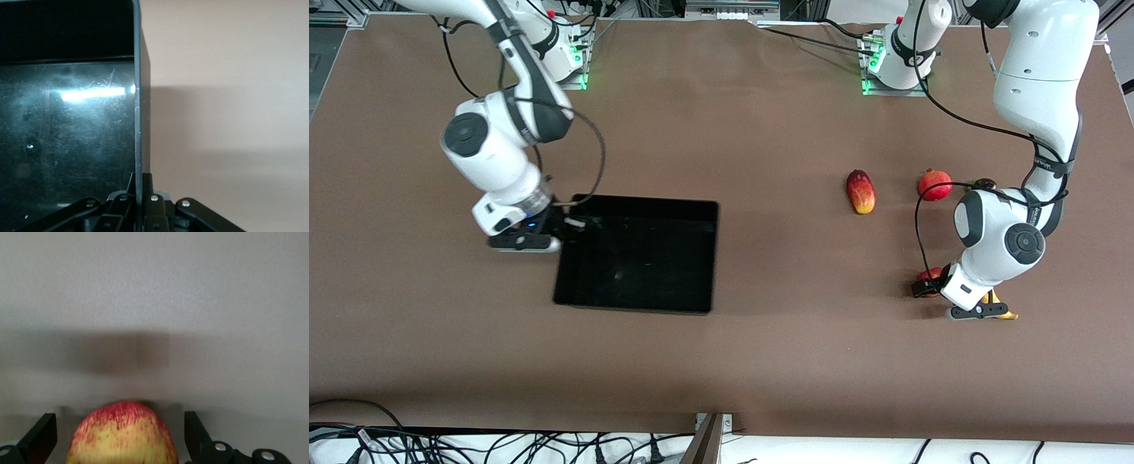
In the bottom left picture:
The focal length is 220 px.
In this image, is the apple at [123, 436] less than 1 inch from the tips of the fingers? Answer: no
